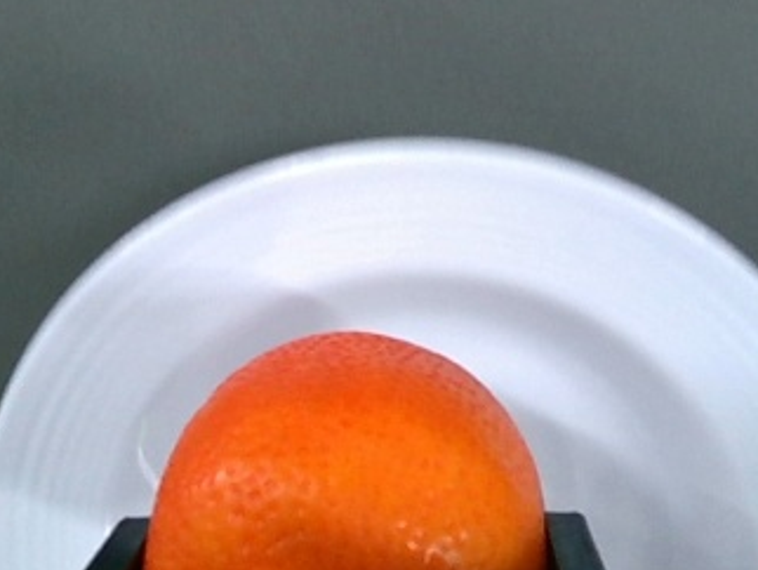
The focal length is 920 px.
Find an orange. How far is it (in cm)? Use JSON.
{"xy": [344, 564], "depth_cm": 12.3}
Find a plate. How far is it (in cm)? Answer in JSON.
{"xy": [679, 403], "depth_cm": 21.5}
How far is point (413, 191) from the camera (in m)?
0.20
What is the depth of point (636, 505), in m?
0.23
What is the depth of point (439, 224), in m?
0.20
